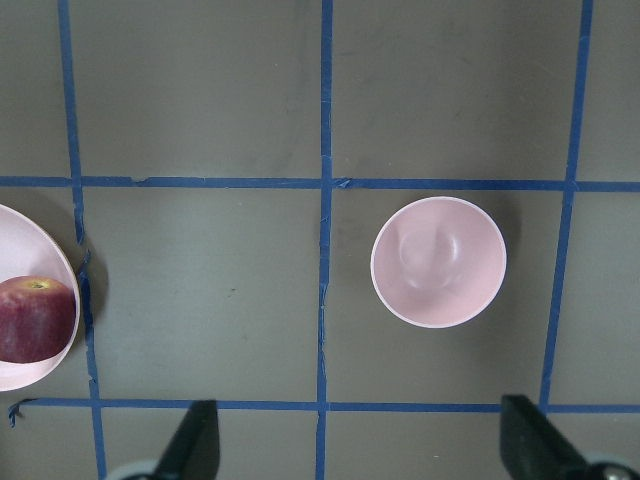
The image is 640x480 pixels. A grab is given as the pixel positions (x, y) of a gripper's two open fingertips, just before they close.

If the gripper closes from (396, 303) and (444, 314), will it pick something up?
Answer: No

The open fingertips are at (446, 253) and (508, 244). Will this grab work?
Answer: Yes

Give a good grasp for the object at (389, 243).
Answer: [[444, 242], [485, 202]]

